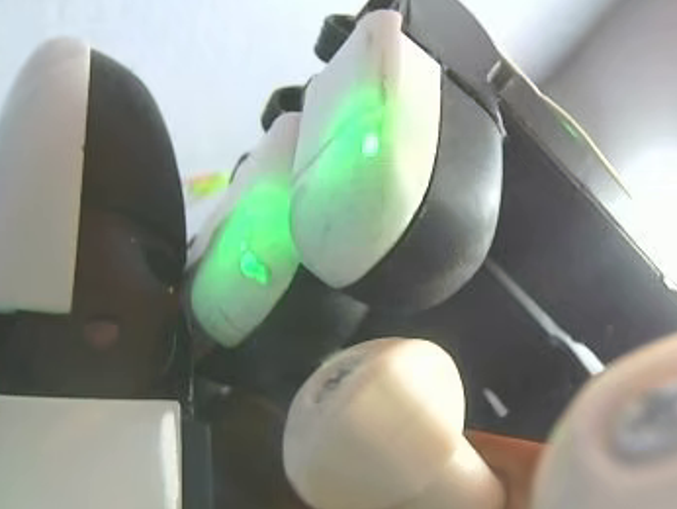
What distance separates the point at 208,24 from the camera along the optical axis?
0.243m

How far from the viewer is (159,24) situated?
0.229m

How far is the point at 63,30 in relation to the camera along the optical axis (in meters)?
0.210

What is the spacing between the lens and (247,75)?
0.281m

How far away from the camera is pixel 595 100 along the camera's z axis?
0.463m
